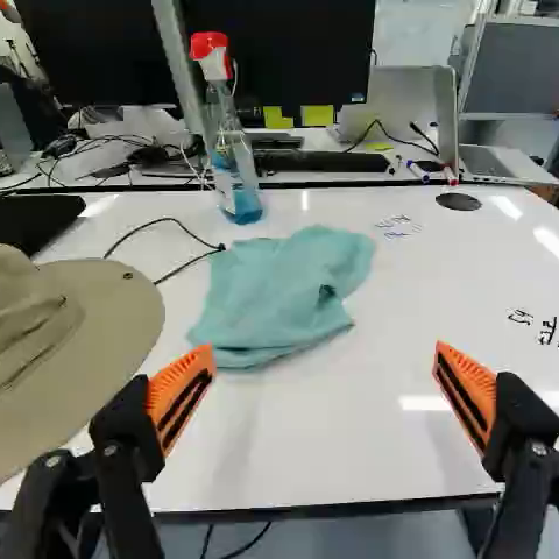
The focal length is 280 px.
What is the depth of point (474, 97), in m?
1.994
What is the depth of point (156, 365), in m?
0.267
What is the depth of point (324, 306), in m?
0.322
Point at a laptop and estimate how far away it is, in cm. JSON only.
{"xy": [21, 221], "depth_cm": 42.0}
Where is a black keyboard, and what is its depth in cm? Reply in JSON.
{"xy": [331, 162], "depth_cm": 69.9}
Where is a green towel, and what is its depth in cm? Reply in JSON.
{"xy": [275, 299], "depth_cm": 30.5}
